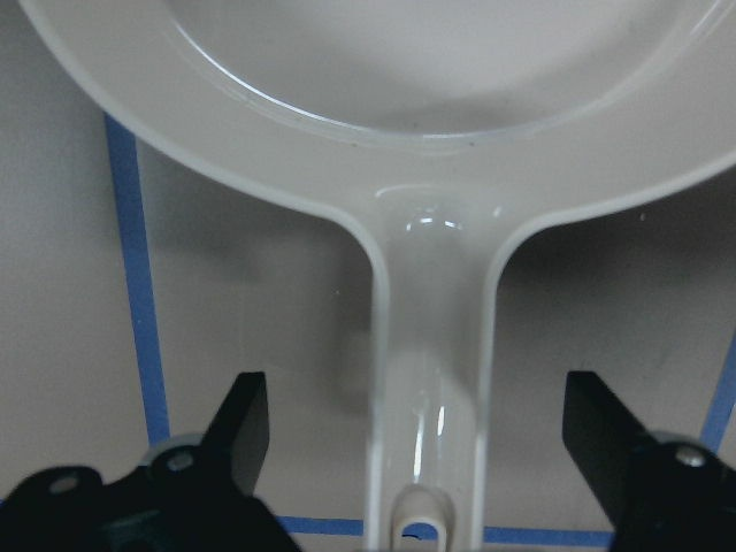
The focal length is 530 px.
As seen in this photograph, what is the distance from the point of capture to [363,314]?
0.209 m

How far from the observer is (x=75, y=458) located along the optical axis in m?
0.230

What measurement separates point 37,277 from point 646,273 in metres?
0.236

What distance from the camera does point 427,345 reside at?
16.1 centimetres

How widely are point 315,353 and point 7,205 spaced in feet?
0.426

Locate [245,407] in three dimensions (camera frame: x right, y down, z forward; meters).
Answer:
(-0.028, 0.029, 0.116)

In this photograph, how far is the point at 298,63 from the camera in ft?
0.572

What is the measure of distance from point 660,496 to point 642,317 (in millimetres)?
128

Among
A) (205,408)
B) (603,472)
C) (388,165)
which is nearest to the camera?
(603,472)

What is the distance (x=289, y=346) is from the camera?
21.4 cm

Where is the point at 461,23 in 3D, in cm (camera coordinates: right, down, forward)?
(2.8, -8.0, 16.8)

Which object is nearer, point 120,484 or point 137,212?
point 120,484

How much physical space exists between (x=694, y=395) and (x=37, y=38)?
0.923 feet

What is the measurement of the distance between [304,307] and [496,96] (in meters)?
0.104

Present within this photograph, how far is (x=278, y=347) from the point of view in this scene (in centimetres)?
21.4

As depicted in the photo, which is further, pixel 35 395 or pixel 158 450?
pixel 35 395

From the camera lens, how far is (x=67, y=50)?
5.34 inches

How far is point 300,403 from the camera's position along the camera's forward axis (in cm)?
22.1

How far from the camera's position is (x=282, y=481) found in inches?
9.07

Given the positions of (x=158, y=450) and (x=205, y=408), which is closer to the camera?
(x=158, y=450)

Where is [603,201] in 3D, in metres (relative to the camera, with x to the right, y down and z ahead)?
(0.065, -0.021, 0.151)

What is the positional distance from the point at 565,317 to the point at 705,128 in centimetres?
8.2

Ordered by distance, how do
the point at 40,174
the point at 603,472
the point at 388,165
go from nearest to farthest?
the point at 603,472, the point at 388,165, the point at 40,174
